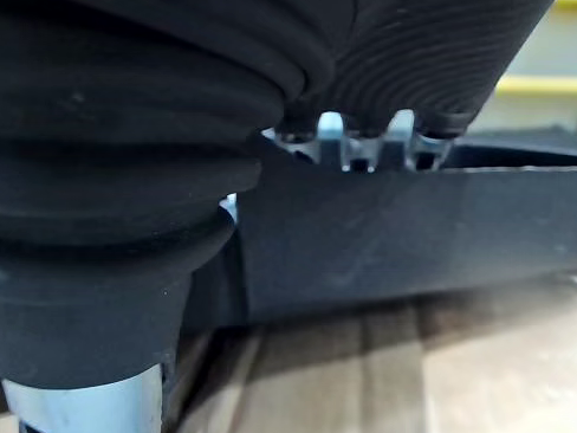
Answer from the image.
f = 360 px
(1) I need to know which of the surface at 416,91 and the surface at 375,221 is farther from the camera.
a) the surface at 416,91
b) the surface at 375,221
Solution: b) the surface at 375,221
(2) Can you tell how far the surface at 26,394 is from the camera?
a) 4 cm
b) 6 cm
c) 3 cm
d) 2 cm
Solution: b) 6 cm
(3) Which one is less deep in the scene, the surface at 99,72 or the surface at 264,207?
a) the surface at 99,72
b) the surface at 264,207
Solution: a) the surface at 99,72
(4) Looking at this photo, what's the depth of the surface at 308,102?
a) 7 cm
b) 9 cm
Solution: b) 9 cm
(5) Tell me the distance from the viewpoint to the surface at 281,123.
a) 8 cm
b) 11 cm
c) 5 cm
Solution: b) 11 cm
